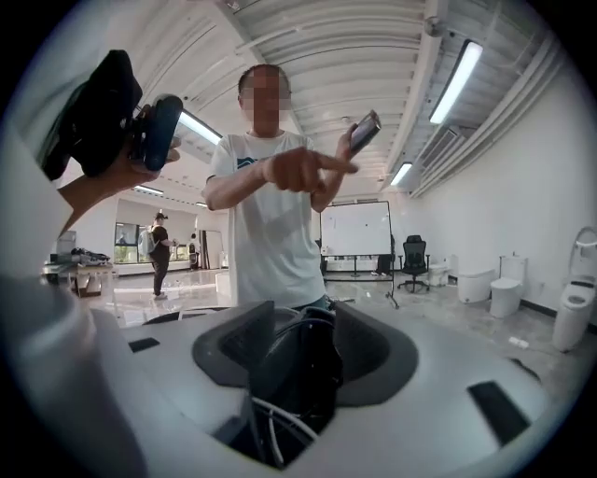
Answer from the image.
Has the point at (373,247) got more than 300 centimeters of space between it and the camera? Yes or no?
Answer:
no
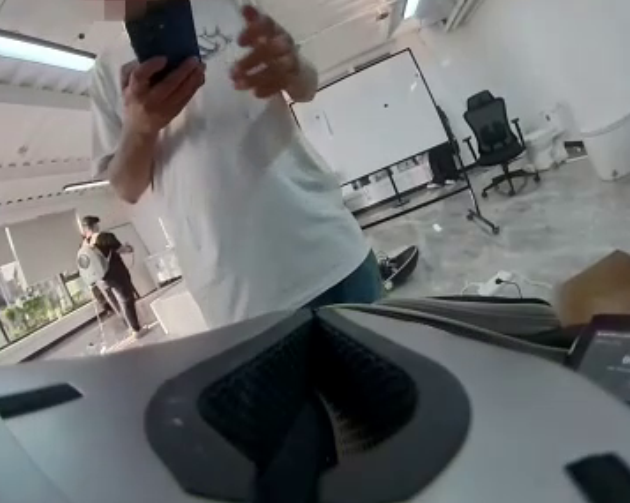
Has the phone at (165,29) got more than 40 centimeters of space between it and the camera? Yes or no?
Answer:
no
